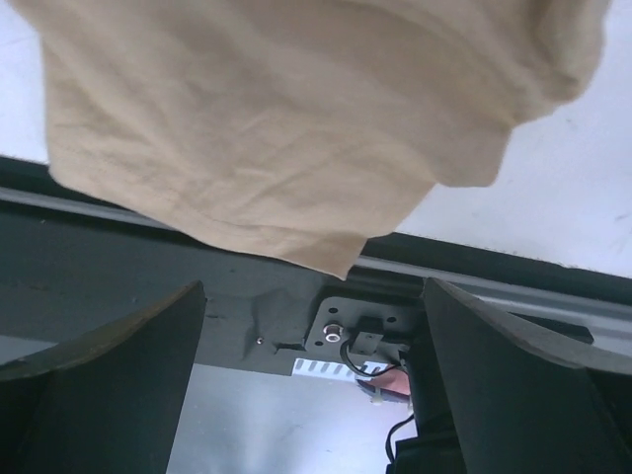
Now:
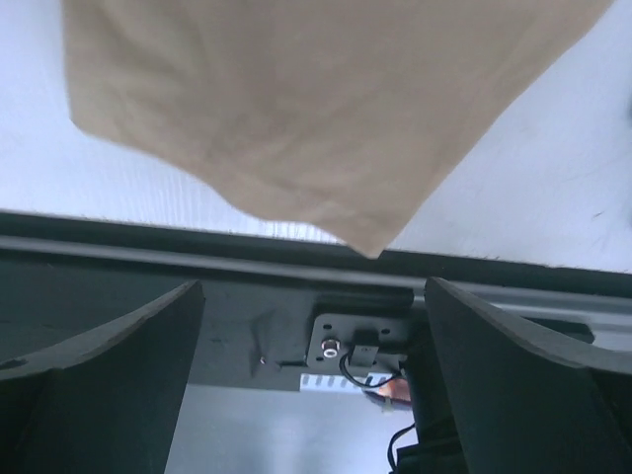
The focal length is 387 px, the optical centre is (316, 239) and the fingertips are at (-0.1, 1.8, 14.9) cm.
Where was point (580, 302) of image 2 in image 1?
[586, 305]
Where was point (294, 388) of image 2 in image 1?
[286, 372]
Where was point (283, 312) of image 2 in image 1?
[288, 292]
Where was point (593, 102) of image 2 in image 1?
out of view
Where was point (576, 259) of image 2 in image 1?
[590, 261]
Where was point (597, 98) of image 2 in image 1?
out of view
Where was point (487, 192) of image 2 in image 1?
[516, 185]
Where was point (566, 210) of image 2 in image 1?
[590, 211]
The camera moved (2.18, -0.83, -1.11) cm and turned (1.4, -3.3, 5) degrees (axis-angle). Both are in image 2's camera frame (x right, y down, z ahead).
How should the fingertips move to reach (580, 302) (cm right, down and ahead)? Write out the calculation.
Same point in image 1: (586, 305)
Lens distortion: small
With the camera's turn undone = (586, 305) rotated by (-1.4, 3.3, -5) degrees = (627, 292)
Parallax in x = 627 − 580 = 47 px
Pixels from centre = 627 − 316 = 311 px
Depth = (focal length × move right − pixels from centre × move ahead) ÷ parallax = (387 × 2.18 − 311 × (-1.11)) ÷ 47 = (843.66 − (-345.21)) ÷ 47 = 1188.87 ÷ 47 = 25.3 cm
Right of the camera ≈ 17.5 cm
Down from the camera ≈ 4.2 cm
From the fingertips = (right, down, depth) − fingertips = (17.5, 4.2, 25.3) − (-0.1, 1.8, 14.9) = (17.6, 2.4, 10.4) cm
Between the fingers? no
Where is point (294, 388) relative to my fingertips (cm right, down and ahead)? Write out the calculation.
Same point in image 1: (286, 372)
Lens distortion: small
With the camera's turn undone = (286, 372) rotated by (-1.4, 3.3, -5) degrees = (320, 384)
Parallax in x = 320 − 294 = 26 px
Pixels from centre = 320 − 316 = 4 px
Depth = (focal length × move right − pixels from centre × move ahead) ÷ parallax = (387 × 2.18 − 4 × (-1.11)) ÷ 26 = (843.66 − (-4.44)) ÷ 26 = 848.1 ÷ 26 = 32.6 cm
Right of the camera ≈ -1.8 cm
Down from the camera ≈ 12.7 cm
From the fingertips = (right, down, depth) − fingertips = (-1.8, 12.7, 32.6) − (-0.1, 1.8, 14.9) = (-1.7, 10.9, 17.7) cm
Between the fingers? no
